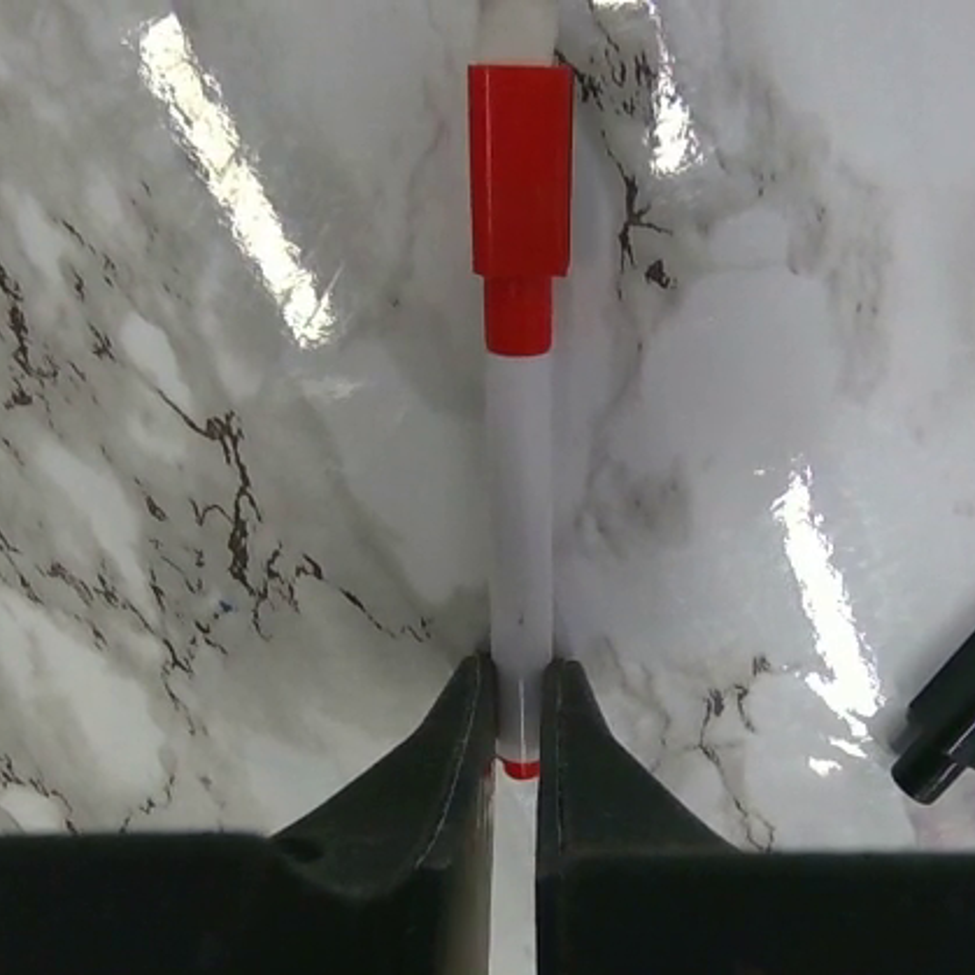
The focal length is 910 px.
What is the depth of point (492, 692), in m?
0.134
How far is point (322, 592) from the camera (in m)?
0.144
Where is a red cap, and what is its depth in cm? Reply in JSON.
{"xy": [520, 103], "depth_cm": 10.2}
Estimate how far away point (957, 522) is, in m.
0.142
